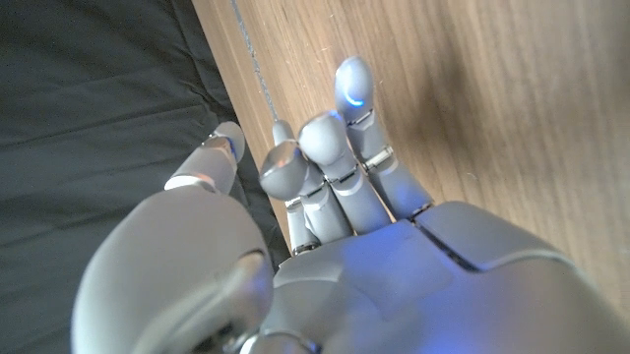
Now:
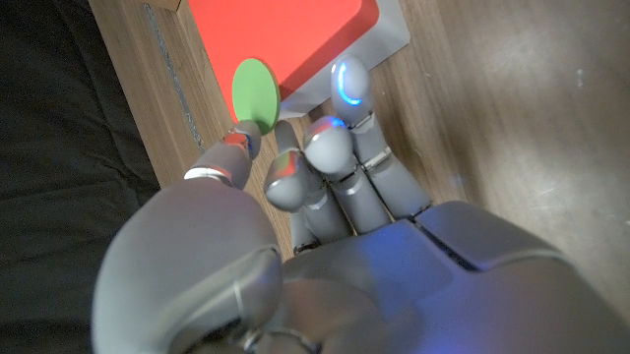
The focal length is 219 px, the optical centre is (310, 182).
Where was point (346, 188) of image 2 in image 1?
moved
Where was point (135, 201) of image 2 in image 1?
[217, 123]
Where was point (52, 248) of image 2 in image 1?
[166, 157]
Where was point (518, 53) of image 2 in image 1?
out of view
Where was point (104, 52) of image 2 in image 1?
out of view
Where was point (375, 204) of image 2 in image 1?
moved
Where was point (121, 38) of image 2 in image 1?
out of view
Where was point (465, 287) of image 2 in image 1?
on the gripper
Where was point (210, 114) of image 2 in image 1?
[256, 16]
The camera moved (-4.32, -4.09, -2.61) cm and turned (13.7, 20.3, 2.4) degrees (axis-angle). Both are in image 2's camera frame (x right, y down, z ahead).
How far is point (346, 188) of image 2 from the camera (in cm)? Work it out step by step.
Match in image 1: it moved, so can't triangulate
Estimated depth ≈ 9.2 cm
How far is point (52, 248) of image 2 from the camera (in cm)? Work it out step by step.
Match in image 1: (166, 157)
Lens distortion: small
Corrected for the turn = (166, 157) rotated by (-13.7, -20.3, -2.4) degrees = (11, 222)
Shift in x = 11 - 52 = -41 px
Pixels from centre = 11 - 310 = -299 px
Depth = (focal length × move right - pixels from centre × move ahead) / shift = (219 × (-4.32) - (-299) × (-2.61)) / (-41) = (-946.08 - 780.39) / (-41) = -1726.47 / (-41) = 42.1 cm
